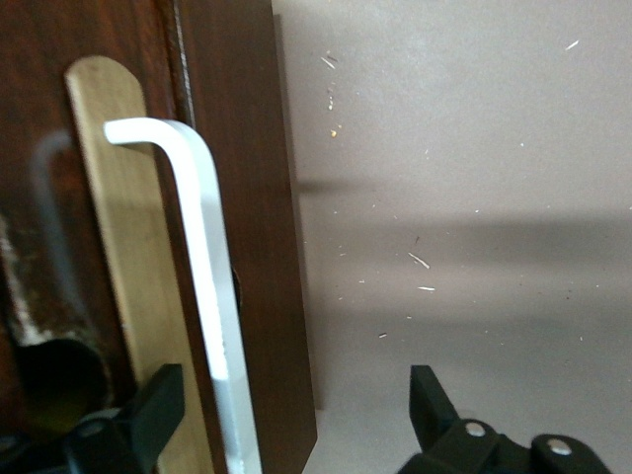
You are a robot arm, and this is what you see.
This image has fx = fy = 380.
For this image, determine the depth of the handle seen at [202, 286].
13.1 centimetres.
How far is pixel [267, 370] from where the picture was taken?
22.3 centimetres.
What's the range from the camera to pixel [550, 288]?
23.9 centimetres.
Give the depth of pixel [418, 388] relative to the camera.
13.8 centimetres.
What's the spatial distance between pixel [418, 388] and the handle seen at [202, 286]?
8.5 centimetres.
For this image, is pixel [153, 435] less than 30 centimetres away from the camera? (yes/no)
Yes.
